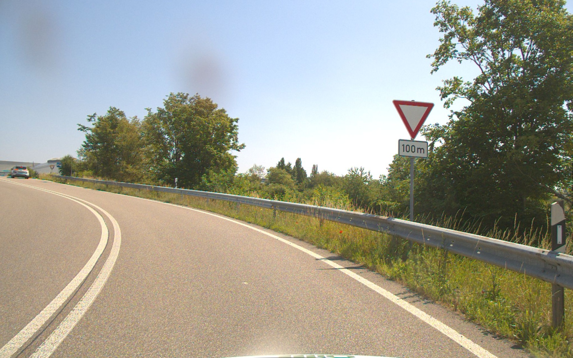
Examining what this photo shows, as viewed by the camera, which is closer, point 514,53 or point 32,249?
point 32,249

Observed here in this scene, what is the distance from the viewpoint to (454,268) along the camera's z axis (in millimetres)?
7569

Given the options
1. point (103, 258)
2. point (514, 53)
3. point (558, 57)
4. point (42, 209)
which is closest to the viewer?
point (103, 258)

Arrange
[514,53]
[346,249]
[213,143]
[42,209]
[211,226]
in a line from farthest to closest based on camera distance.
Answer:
1. [213,143]
2. [42,209]
3. [211,226]
4. [514,53]
5. [346,249]

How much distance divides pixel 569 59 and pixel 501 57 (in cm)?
327

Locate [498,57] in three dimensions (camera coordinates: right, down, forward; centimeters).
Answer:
(541, -295, 1254)

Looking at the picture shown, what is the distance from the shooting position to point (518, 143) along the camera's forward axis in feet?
32.4

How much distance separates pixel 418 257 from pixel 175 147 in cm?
3773

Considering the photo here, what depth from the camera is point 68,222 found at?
15.4 m

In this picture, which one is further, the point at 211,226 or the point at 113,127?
the point at 113,127

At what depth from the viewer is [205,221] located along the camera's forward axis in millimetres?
16317

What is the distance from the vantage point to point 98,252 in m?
9.66

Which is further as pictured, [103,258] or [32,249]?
[32,249]

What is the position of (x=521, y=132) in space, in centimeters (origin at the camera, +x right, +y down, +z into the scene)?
(548, -100, 1145)

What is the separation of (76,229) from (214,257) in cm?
629

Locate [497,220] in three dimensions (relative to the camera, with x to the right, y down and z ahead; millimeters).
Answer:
(4410, 906, 10325)

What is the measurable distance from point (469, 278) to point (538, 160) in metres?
4.34

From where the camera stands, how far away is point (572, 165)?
10.7 metres

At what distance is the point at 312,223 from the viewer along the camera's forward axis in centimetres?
1202

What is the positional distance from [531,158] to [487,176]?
1001 mm

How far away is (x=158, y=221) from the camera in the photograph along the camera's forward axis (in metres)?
16.1

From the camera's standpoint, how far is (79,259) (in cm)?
891

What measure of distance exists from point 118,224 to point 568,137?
12.5 m
